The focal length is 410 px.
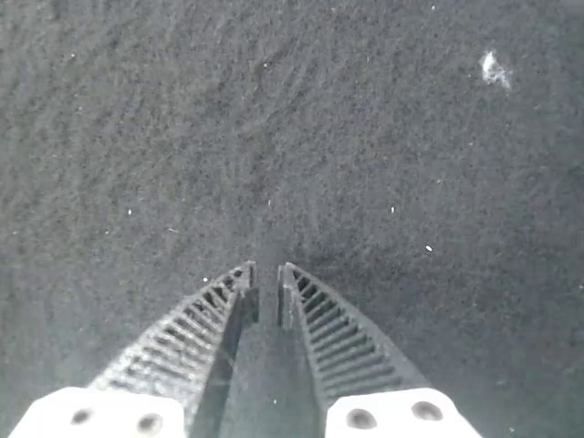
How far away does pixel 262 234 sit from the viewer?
14.0 centimetres

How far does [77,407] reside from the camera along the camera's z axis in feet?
0.241

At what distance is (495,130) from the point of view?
133 mm

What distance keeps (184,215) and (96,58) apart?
0.066 meters

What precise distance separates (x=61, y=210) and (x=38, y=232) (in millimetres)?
12

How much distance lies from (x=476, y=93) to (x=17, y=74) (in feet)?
0.530

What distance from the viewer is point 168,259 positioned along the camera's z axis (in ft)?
0.468

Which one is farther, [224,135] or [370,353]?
[224,135]

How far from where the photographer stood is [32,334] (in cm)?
14.7

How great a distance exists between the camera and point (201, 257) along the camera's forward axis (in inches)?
5.57

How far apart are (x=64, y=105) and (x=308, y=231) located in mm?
99

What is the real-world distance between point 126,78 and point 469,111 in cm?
11.7

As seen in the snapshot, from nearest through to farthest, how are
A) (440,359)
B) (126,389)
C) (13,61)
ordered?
(126,389) < (440,359) < (13,61)

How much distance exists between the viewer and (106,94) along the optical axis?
0.485 ft

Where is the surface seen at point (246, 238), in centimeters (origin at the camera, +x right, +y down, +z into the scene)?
(-1.4, 0.9, 14.0)

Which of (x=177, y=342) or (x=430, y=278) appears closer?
(x=177, y=342)

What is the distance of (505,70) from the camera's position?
0.435 ft

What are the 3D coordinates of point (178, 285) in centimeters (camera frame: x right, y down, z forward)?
(-3.7, 2.5, 14.2)

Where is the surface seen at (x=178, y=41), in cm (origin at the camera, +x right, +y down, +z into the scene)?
(-3.8, -6.0, 14.6)

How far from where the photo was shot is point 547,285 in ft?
0.409

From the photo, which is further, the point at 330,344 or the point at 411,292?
the point at 411,292

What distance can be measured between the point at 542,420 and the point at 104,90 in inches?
7.01

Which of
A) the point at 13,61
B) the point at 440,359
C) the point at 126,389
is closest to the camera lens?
the point at 126,389
